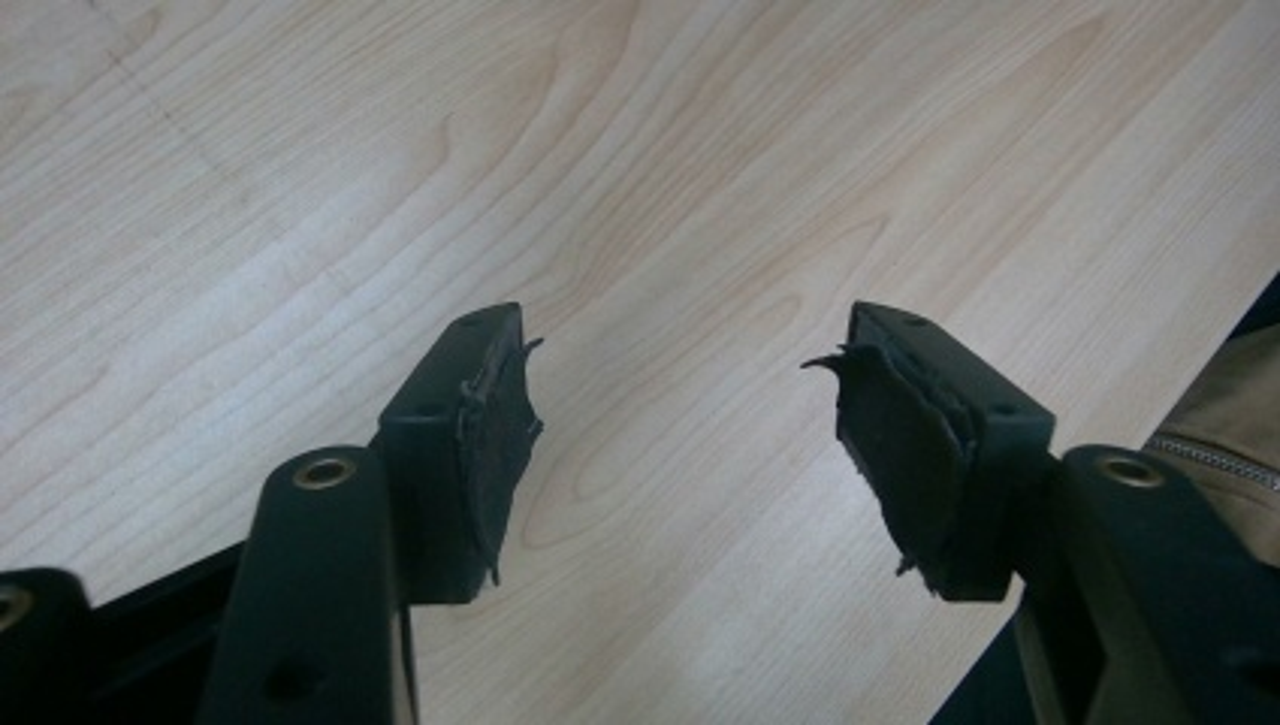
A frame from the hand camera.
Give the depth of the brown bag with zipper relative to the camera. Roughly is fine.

10 inches

